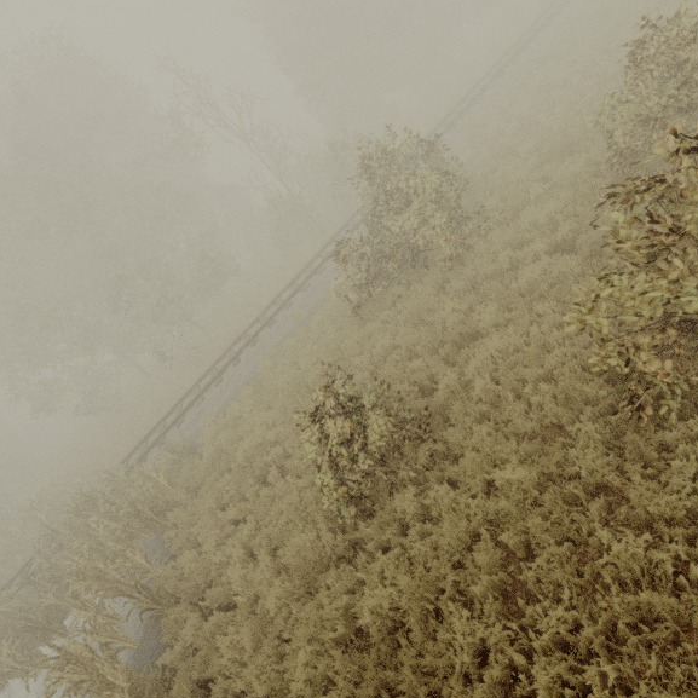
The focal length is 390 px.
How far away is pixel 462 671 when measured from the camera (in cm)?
436

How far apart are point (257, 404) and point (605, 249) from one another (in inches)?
383

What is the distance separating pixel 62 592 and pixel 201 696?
8386 mm

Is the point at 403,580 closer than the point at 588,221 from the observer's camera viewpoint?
Yes

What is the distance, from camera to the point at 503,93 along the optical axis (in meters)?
17.2

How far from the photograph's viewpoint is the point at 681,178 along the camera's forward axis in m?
3.42

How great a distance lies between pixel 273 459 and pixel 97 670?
201 inches

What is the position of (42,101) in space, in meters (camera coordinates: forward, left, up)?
(20.23, 16.13, 13.08)

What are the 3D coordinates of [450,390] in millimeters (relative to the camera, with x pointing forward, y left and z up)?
(7312, -1918, -772)

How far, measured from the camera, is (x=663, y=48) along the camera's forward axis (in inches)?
244

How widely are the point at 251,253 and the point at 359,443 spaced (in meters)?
32.9

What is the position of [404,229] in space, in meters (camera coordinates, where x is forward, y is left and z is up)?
(9.65, -1.39, 3.00)

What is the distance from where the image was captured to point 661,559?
3.91 metres

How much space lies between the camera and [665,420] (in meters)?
4.88

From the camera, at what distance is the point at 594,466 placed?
15.7 ft

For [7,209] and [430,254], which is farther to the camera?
[7,209]

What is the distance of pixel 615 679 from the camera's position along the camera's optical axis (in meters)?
3.59

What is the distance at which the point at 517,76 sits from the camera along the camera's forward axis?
17495 millimetres

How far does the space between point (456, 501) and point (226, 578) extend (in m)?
5.10

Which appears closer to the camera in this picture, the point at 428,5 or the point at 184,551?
the point at 184,551

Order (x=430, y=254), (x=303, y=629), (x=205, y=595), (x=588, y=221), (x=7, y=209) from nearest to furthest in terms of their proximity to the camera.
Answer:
1. (x=303, y=629)
2. (x=588, y=221)
3. (x=205, y=595)
4. (x=430, y=254)
5. (x=7, y=209)

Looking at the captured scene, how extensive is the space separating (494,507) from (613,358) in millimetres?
2479

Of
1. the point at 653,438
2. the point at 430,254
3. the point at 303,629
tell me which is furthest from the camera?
the point at 430,254
